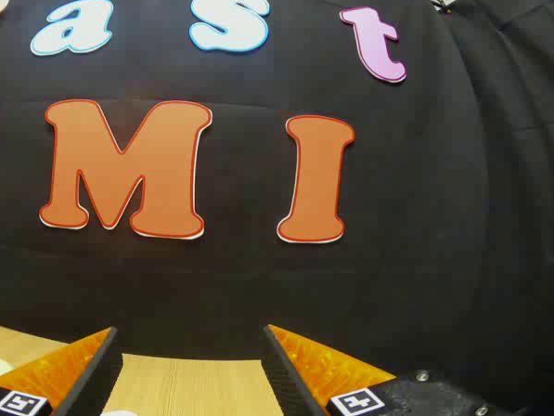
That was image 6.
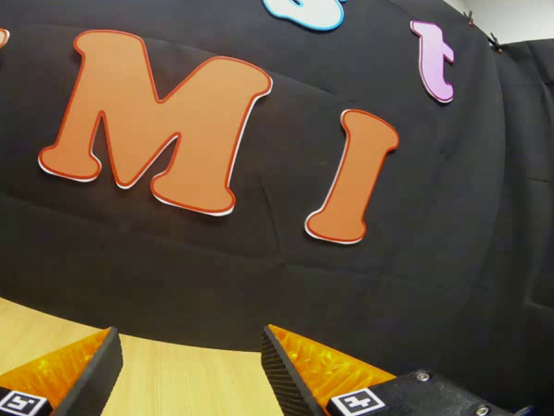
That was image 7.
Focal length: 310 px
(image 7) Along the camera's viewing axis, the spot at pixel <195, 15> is seventeen inches out.
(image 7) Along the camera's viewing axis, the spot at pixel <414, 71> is twenty-four inches out.
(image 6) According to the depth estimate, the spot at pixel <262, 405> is nineteen inches from the camera.
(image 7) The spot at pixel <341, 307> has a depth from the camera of twenty-six inches.
